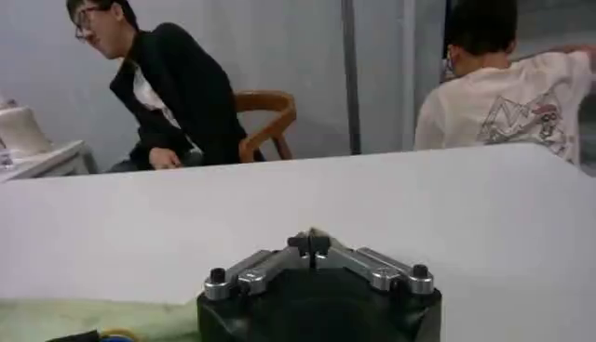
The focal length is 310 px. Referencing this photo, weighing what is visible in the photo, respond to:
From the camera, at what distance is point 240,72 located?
1.82m

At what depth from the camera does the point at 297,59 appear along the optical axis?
1.75 metres

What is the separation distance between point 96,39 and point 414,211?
114.2cm

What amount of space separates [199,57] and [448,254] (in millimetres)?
1034

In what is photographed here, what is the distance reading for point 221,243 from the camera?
0.42 m

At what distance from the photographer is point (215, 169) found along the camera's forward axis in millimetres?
653

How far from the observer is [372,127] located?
1.87m

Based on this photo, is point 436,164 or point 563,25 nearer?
point 436,164

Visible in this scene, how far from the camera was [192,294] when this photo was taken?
0.35 m

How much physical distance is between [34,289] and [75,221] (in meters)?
0.17

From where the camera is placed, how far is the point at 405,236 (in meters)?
0.39

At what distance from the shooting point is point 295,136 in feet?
6.43

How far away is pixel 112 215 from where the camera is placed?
0.54 metres

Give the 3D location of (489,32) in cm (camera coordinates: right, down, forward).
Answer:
(45.8, -35.2, 74.5)

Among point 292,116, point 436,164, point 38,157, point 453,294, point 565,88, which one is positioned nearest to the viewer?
point 453,294

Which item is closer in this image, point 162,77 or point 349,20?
point 162,77

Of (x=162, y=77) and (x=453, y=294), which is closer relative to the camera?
(x=453, y=294)

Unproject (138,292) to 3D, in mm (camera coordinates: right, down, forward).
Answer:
(-192, 135, 359)

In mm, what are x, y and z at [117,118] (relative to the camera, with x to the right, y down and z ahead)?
(-1237, -393, 2057)

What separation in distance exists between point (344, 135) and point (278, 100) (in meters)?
0.66

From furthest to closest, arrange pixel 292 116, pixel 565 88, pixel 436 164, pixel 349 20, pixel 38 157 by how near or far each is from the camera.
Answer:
pixel 349 20, pixel 292 116, pixel 38 157, pixel 565 88, pixel 436 164

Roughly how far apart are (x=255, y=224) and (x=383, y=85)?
4.980ft

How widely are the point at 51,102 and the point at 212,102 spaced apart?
1692 millimetres
